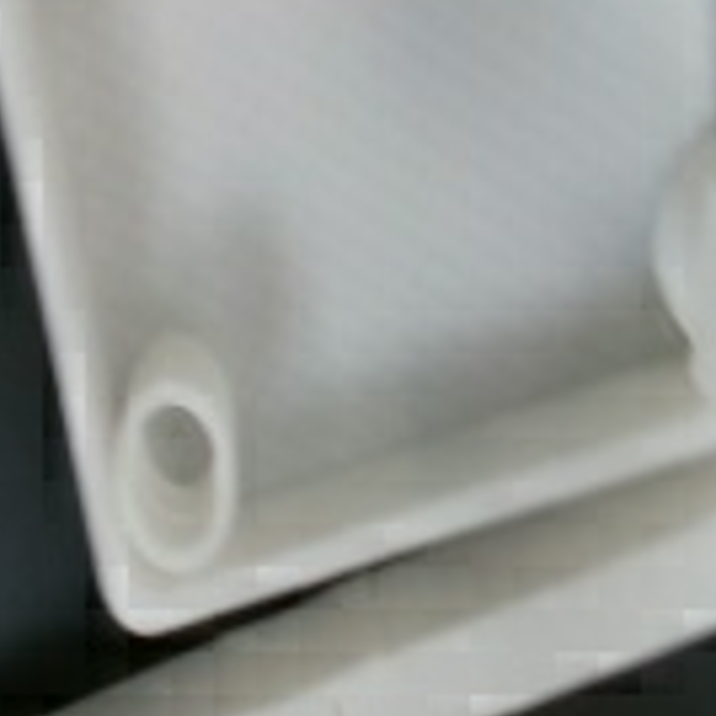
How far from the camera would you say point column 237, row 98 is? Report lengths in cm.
23.9
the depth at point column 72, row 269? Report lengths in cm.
23.1
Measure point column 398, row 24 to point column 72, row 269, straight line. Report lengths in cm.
9.9
